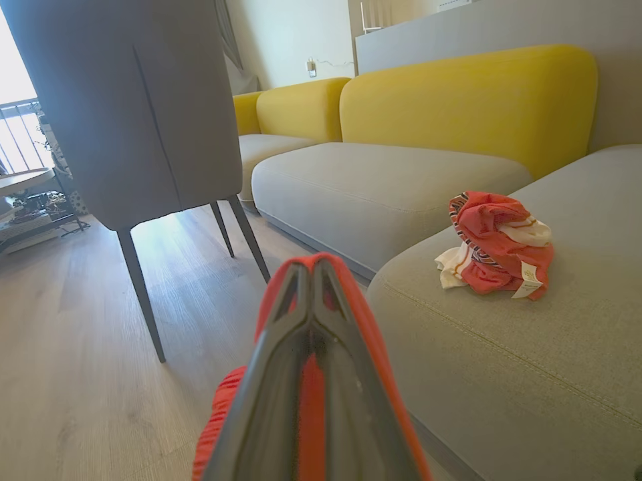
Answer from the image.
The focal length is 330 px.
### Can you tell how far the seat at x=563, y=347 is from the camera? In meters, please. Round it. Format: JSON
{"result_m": 0.37}

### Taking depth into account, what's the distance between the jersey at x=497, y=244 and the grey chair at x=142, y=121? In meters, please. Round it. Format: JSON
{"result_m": 0.71}

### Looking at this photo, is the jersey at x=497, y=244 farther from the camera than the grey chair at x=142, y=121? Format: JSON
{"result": false}

